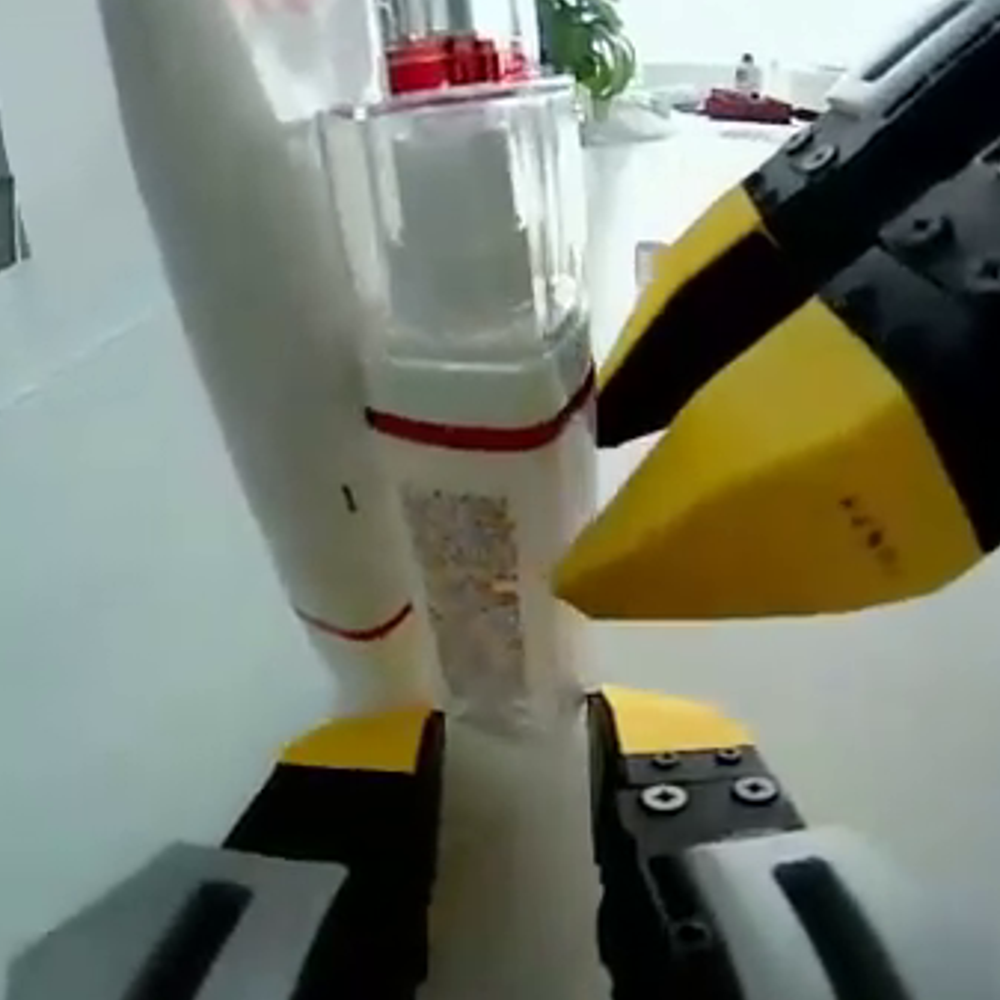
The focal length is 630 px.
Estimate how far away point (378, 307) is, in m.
0.072
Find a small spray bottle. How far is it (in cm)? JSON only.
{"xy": [458, 170], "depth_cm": 6.1}
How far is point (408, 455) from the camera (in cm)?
7.9
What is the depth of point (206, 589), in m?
0.165
